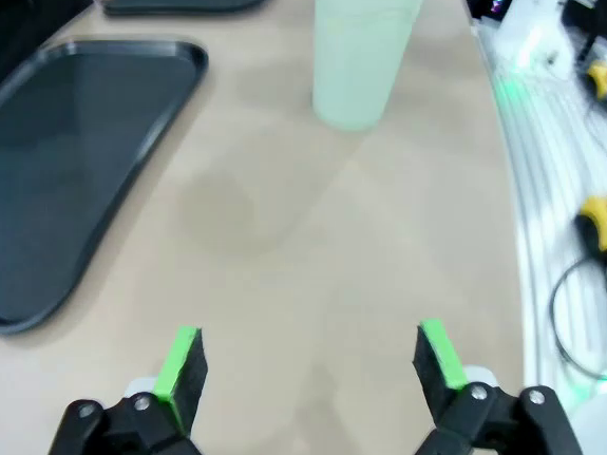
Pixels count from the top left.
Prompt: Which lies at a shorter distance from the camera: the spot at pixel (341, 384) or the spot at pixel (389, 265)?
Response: The spot at pixel (341, 384)

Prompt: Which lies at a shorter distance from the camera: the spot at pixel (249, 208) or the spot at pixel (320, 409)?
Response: The spot at pixel (320, 409)

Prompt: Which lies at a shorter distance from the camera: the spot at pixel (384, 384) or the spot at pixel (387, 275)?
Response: The spot at pixel (384, 384)

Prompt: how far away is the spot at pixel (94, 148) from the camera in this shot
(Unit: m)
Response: About 0.298 m

